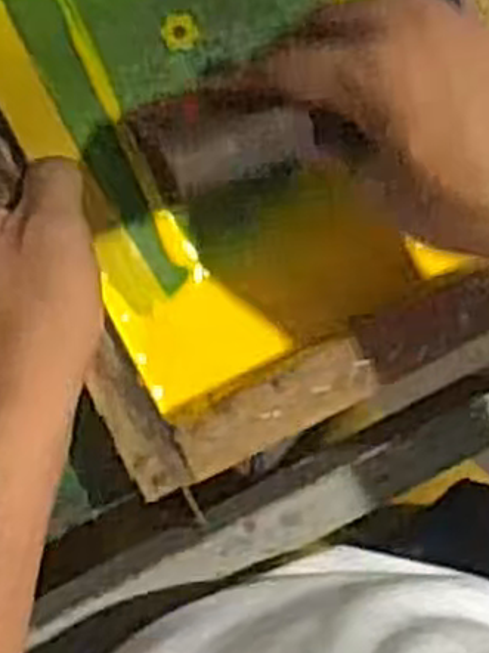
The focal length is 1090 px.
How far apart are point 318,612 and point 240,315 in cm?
15.6

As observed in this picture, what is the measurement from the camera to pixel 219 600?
0.448 m

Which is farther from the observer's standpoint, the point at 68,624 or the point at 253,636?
the point at 68,624

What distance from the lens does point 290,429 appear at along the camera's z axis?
0.478 m

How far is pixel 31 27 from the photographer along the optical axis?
49.8cm

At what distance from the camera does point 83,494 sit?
521 mm

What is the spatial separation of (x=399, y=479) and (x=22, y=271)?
0.222 m

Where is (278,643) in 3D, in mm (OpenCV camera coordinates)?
(12, 115, 399)

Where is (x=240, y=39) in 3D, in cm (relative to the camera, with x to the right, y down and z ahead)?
(-0.2, -13.3, 50.4)

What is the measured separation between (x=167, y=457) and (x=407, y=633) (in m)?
0.134

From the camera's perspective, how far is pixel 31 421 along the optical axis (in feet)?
1.391

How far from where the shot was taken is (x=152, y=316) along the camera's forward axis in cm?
50.6

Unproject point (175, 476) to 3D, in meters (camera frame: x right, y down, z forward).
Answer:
(-0.030, 0.065, 0.476)

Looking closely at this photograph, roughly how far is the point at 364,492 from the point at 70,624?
0.503 feet

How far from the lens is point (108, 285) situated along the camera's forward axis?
50.1 centimetres

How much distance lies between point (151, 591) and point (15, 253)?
19.0 centimetres

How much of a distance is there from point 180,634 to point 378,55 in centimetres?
23.2

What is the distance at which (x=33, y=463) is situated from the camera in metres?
0.426

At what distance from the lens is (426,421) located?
52.8cm
